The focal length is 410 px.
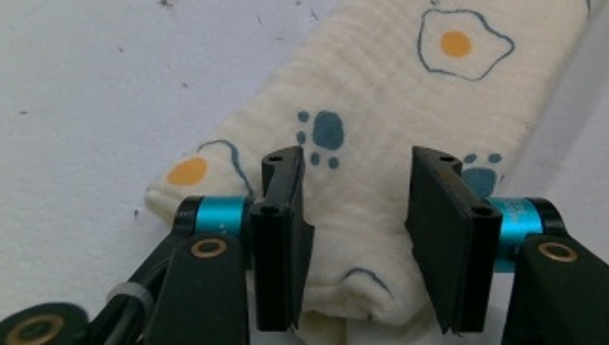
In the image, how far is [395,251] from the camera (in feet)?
0.306

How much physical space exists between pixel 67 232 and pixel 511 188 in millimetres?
125

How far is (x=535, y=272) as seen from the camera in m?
0.064

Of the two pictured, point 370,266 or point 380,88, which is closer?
point 370,266

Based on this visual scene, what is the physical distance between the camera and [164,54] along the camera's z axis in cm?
15.1

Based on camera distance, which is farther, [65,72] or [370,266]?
[65,72]

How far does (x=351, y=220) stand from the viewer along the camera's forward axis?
99mm

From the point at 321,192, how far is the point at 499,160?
0.049 metres

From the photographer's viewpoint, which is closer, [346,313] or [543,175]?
[346,313]

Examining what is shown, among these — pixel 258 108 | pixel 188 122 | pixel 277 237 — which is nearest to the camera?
pixel 277 237

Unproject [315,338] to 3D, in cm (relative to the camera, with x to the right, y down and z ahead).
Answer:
(0.3, 3.6, 8.9)

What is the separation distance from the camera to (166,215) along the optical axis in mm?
101

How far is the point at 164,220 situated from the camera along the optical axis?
0.363 feet

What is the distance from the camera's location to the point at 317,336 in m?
0.089

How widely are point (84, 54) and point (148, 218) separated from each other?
7.5 centimetres

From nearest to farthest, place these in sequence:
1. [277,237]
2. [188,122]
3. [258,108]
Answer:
[277,237], [258,108], [188,122]

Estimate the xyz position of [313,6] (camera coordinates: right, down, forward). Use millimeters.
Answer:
(4, -65, 159)

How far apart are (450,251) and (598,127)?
0.092 m

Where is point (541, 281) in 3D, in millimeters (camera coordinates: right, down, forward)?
(36, 17, 62)

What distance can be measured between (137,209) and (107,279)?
21mm

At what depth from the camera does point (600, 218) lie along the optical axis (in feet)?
0.380

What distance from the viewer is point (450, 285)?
0.074m

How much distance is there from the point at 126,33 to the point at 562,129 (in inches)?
6.24
